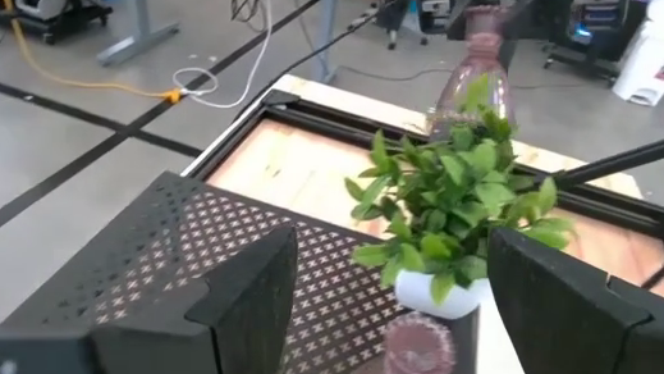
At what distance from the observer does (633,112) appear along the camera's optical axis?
3.189 m

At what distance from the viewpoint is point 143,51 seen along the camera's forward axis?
2702 mm

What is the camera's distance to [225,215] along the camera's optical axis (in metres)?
0.394

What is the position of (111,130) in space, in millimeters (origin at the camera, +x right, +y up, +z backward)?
(-1064, 278, -2060)

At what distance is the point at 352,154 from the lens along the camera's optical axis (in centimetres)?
72.9

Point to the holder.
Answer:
[482, 74]

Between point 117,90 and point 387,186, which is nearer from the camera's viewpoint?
point 387,186

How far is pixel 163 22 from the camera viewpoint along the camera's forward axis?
3.054 m

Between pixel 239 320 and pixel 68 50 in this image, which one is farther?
pixel 68 50

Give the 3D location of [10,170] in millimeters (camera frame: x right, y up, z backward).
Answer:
(-1319, 67, -1773)

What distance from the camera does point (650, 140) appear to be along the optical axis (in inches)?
112.73

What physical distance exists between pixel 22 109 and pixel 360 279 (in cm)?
235.4

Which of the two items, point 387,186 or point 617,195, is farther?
point 617,195

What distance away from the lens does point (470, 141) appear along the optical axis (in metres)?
0.265

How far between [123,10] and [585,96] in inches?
144.09

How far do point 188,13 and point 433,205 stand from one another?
3479 mm

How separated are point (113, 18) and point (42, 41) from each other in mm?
534

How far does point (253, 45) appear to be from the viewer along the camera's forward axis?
301.4 centimetres
